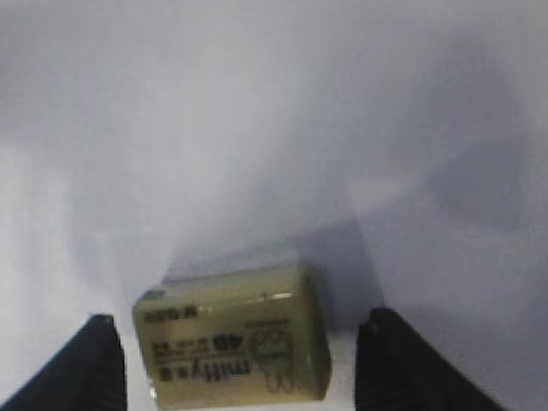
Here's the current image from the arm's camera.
camera to point (x=460, y=57) distance pls
Options: 107mm | 63mm | 37mm
107mm
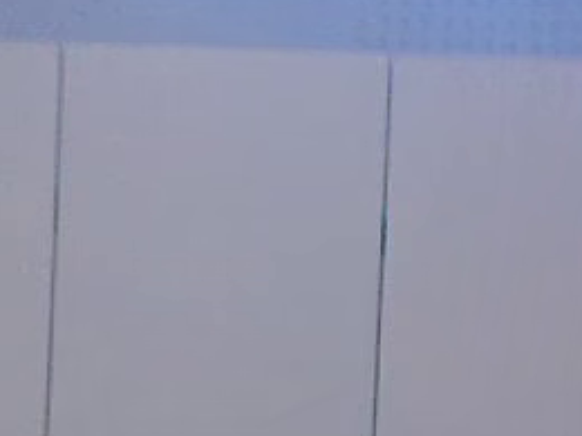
camera to point (x=218, y=329) distance pls
Options: 601mm | 990mm
601mm
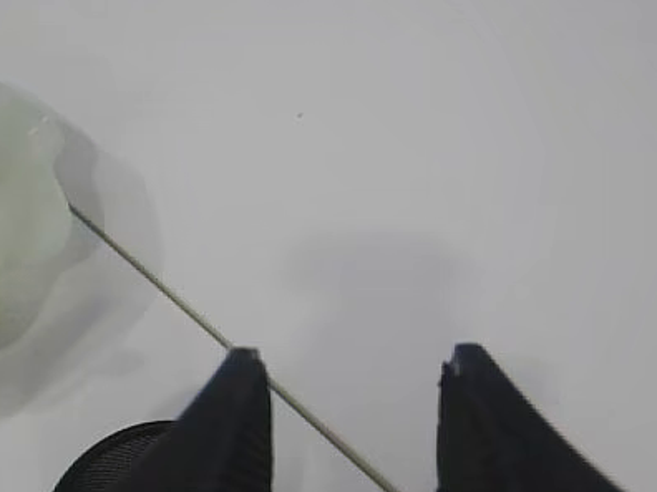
camera to point (x=530, y=458) distance pls
Options: 86mm | 139mm
86mm
